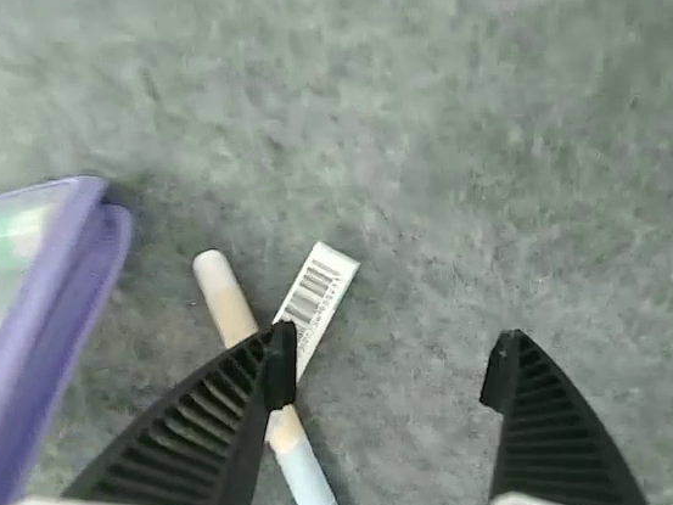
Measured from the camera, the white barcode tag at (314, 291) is 172 mm away.
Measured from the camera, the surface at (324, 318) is 171 mm away.
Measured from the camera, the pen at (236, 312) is 189 mm away.
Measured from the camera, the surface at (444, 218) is 181 mm away.
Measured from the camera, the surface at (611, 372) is 170 mm away.
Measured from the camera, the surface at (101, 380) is 210 mm away.
